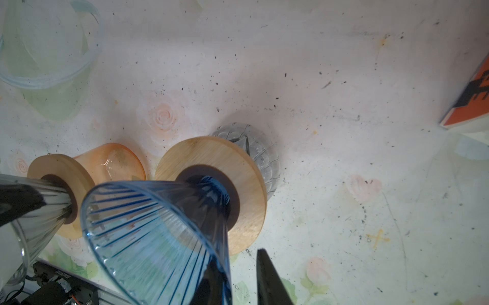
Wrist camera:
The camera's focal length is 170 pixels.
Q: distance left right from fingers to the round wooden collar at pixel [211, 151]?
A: left 0.8 inches
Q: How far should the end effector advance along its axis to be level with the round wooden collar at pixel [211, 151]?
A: 2.2 inches
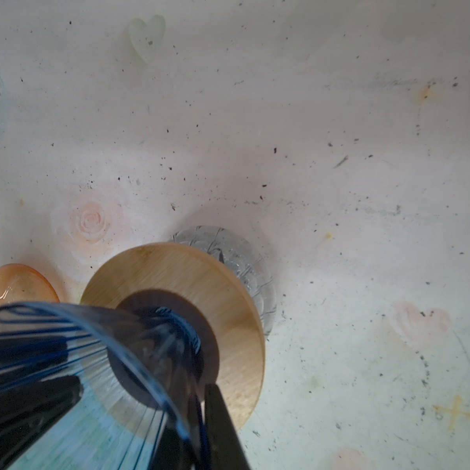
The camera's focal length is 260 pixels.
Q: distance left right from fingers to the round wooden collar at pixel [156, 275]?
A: left 0.7 inches
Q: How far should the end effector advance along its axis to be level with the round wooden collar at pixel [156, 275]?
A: 1.7 inches
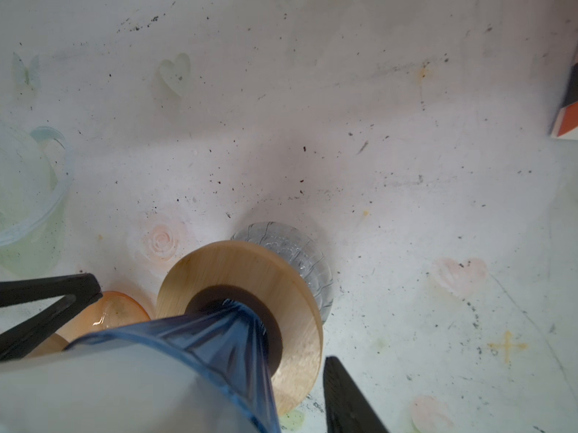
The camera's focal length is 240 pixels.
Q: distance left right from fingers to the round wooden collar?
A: left 0.7 inches
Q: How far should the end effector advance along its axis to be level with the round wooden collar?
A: 1.7 inches
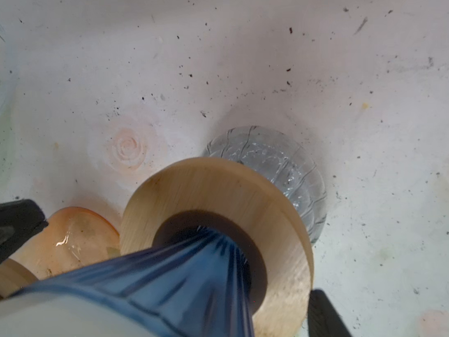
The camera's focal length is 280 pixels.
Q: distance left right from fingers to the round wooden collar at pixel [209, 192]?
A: left 0.8 inches
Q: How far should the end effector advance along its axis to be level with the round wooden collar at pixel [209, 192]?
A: 1.5 inches
